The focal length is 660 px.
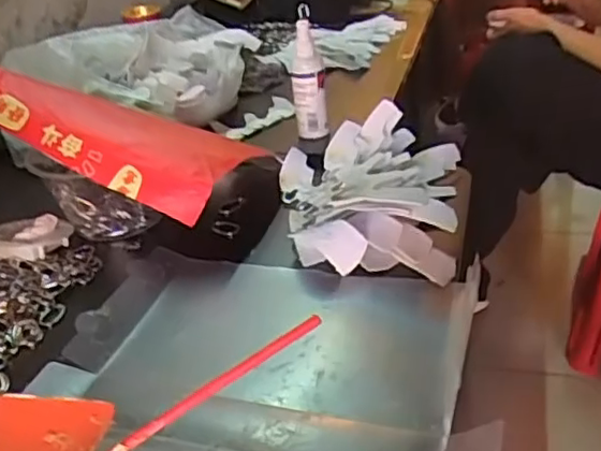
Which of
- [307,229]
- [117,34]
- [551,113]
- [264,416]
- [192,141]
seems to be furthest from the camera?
[551,113]

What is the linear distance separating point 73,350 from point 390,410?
25.2 cm

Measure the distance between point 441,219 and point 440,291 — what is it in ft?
0.229

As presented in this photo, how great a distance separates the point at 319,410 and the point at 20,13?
0.939 metres

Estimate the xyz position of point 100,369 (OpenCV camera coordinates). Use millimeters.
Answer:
(-159, 115, 515)

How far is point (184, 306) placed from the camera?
581 mm

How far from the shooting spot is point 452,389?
17.59 inches

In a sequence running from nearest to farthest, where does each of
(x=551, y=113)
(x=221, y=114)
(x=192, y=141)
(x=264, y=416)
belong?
(x=264, y=416), (x=192, y=141), (x=221, y=114), (x=551, y=113)

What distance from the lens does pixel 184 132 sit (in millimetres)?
693

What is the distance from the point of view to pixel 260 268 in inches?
24.20

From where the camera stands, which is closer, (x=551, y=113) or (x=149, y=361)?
(x=149, y=361)

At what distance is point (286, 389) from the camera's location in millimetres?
471

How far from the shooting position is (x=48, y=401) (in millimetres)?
376

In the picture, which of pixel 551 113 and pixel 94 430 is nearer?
pixel 94 430

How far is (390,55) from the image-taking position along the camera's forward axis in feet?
3.766

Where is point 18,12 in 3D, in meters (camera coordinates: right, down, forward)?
(-0.457, -0.342, 1.111)

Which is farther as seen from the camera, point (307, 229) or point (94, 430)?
point (307, 229)

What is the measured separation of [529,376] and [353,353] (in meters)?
1.145

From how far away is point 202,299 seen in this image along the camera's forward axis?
59.8 cm

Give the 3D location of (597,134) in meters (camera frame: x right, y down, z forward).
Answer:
(0.569, -0.171, 1.312)

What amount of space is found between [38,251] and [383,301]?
34.4 centimetres

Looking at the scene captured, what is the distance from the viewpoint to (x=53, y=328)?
0.580m

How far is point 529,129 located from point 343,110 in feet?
1.362
